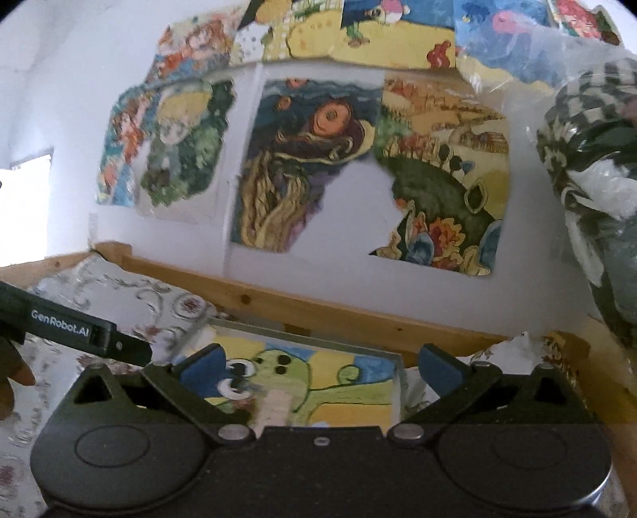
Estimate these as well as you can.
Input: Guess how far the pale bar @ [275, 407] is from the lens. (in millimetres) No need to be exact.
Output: ~343 mm
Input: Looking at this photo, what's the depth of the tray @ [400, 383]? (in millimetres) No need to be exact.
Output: ~397 mm
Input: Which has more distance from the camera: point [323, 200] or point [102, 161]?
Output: point [102, 161]
